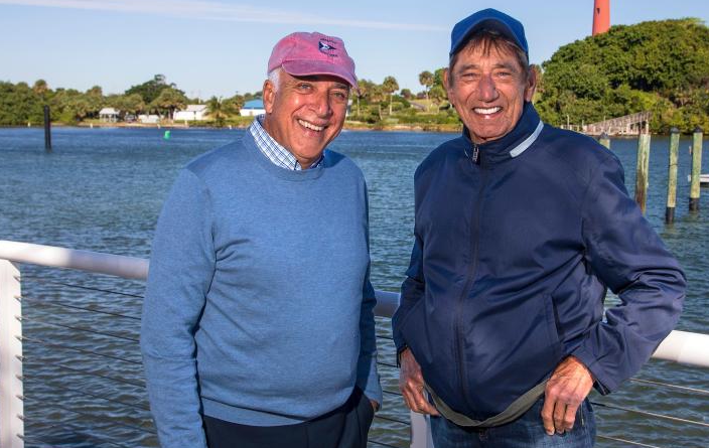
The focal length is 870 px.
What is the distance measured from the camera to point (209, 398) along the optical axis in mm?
2304

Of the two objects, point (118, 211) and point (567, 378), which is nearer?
point (567, 378)

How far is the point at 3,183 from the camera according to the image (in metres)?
39.0

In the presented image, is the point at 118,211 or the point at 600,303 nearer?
the point at 600,303

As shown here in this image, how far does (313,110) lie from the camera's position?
236cm

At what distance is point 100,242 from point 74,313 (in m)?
9.29

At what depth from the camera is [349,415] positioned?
2.46 meters

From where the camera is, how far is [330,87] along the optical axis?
2376mm

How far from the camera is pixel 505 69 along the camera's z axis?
89.5 inches

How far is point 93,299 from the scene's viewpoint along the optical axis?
13.1m

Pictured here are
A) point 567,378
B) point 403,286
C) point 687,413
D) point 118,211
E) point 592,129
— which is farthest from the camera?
point 592,129

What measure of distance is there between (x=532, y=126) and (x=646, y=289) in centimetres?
50

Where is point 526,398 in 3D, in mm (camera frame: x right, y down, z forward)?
(419, 425, 2117)

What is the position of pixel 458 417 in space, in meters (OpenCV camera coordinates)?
(0.27, 0.50, 2.25)

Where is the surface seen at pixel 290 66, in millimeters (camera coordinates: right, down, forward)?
(-169, -416, 2313)

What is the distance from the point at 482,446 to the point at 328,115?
3.19ft

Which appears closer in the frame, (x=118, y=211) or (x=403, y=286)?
(x=403, y=286)

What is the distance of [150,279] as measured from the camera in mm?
2244

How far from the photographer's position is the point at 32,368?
9885 mm

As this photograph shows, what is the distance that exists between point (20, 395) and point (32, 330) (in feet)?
28.2

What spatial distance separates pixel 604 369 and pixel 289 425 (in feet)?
2.72

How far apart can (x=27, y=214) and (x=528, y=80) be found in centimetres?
2747

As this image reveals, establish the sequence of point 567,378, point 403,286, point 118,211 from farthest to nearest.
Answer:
point 118,211
point 403,286
point 567,378
